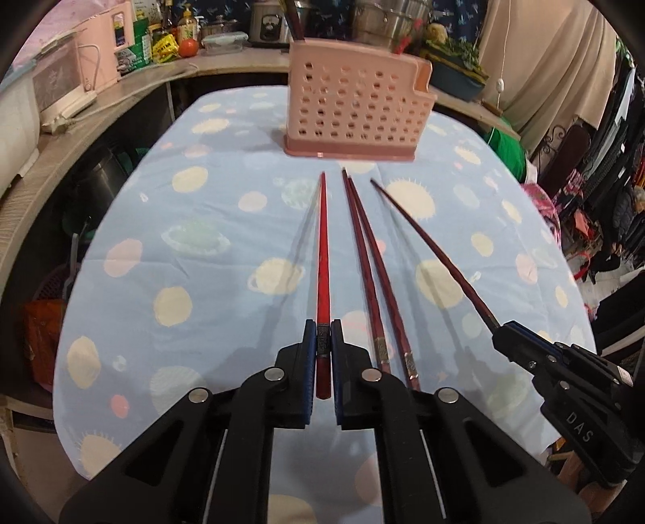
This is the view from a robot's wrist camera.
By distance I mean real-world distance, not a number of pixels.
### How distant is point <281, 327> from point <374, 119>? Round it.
25 cm

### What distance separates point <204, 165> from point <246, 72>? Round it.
41 cm

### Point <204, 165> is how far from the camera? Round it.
26 cm

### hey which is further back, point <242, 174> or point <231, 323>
point <242, 174>

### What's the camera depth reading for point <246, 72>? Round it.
47 cm

